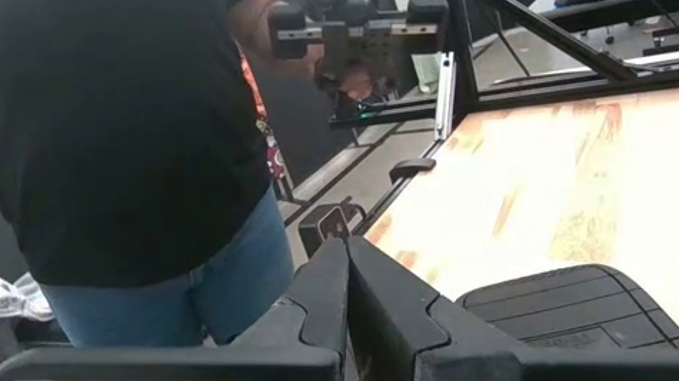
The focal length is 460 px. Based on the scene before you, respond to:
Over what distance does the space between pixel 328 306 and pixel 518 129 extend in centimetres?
65.8

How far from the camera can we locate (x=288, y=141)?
281.3 centimetres

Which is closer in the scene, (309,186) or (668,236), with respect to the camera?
(668,236)

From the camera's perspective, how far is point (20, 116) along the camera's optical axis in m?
0.39

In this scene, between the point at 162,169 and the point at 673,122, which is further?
the point at 673,122

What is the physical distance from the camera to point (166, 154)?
459 millimetres

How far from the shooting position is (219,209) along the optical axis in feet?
1.70

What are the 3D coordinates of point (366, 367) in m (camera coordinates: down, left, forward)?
(0.032, -0.005, 0.086)

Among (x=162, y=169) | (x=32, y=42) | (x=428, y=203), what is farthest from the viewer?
(x=428, y=203)

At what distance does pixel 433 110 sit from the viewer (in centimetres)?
81.8

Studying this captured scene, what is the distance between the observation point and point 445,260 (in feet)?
1.43

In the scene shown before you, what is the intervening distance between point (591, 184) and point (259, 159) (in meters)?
0.36

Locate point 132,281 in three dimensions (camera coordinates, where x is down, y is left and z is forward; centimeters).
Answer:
(9.9, 22.5, 48.8)

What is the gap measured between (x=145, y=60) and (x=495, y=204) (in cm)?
38.1

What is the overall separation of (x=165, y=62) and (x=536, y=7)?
101.6cm

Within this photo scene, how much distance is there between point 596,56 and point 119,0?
62.1 centimetres

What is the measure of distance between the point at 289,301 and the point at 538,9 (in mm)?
1232

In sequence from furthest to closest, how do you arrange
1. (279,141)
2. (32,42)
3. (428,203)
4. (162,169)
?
(279,141) → (428,203) → (162,169) → (32,42)

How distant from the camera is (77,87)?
0.40 metres

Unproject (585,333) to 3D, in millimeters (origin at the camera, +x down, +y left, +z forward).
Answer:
(68, -117, 234)

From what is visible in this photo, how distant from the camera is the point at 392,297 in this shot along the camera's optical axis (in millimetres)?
76

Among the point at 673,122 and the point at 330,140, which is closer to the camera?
the point at 673,122

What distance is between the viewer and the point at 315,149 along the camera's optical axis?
304.0cm
